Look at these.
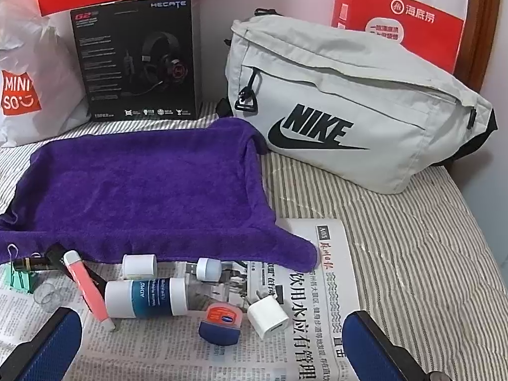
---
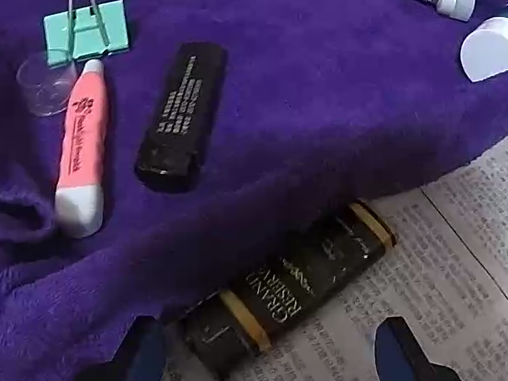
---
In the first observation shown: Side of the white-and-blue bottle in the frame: left.
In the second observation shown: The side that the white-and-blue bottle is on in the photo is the right.
